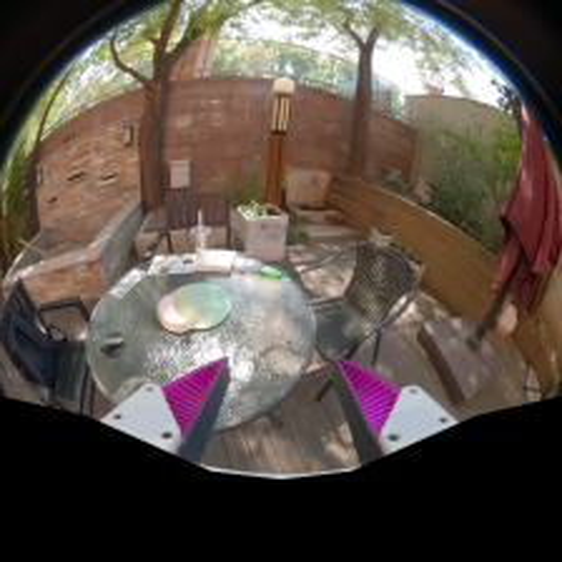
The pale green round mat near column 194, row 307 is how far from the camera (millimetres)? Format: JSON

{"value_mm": 668}

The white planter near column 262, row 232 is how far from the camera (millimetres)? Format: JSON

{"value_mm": 2114}

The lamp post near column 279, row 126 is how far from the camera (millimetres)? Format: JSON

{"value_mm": 2015}

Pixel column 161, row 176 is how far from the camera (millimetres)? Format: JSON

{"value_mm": 2863}

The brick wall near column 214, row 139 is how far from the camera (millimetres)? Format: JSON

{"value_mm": 2863}

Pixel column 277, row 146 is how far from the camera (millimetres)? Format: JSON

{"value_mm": 2165}

